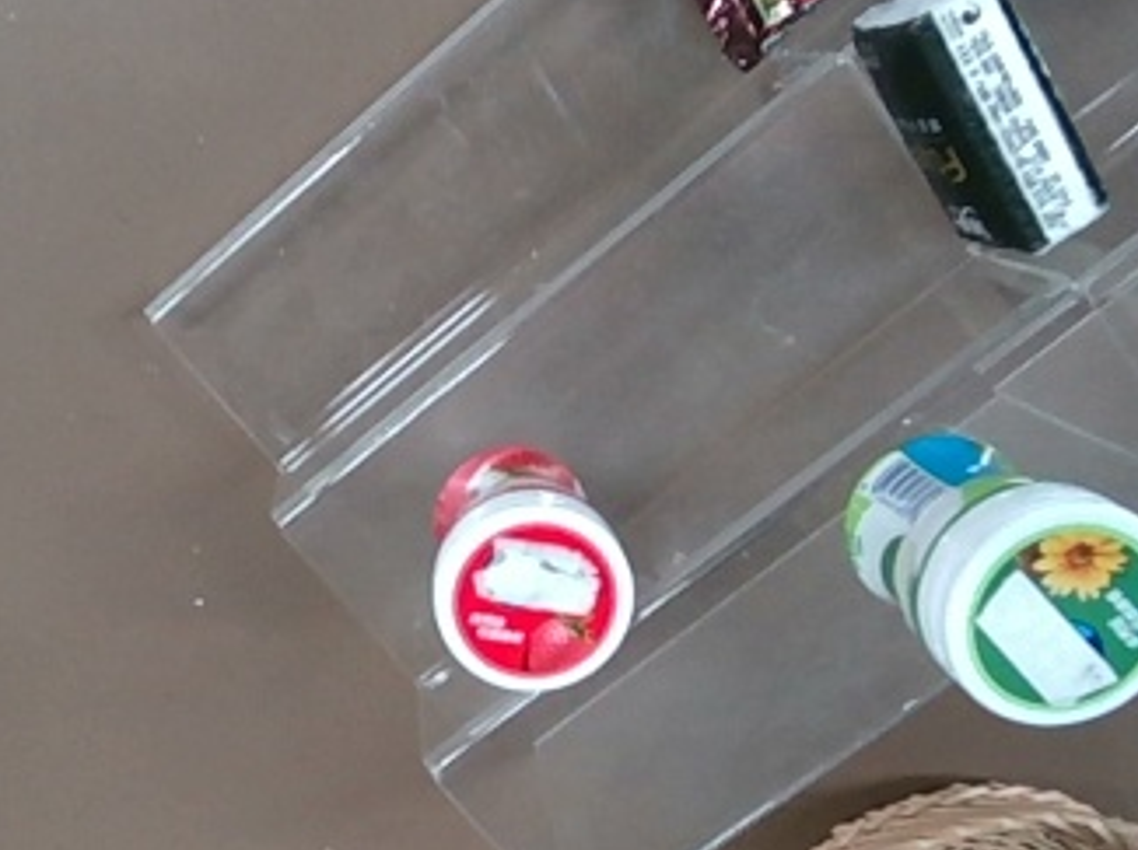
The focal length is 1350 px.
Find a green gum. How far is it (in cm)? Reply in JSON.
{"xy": [1041, 592], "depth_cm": 30.0}
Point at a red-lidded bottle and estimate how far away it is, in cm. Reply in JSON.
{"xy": [530, 585], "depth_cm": 36.9}
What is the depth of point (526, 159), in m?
0.50
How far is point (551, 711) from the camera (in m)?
0.40
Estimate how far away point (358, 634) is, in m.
0.56
